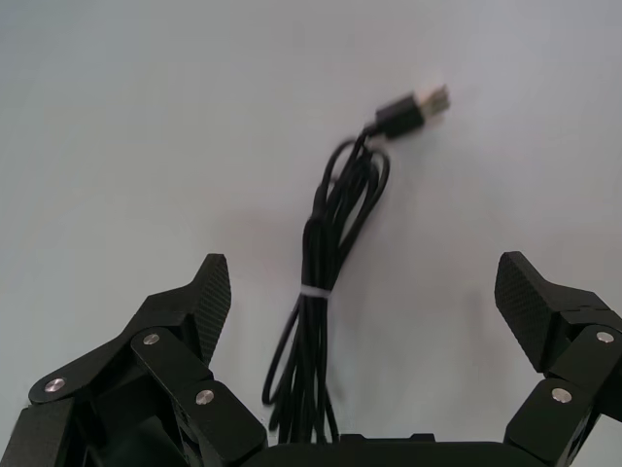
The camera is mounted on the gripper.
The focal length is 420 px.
### What is the depth value of the spot at pixel (261,184)?
19.2 centimetres

### the depth at the spot at pixel (138,280)?
20.3 centimetres

### What is the distance between the camera and the spot at pixel (283,189)?
18.9 centimetres

### If I'm looking through this camera, how far away is the spot at pixel (540,146)?
16.5 centimetres

### Tell me the distance between the camera and the spot at pixel (112,65).
21.5 centimetres

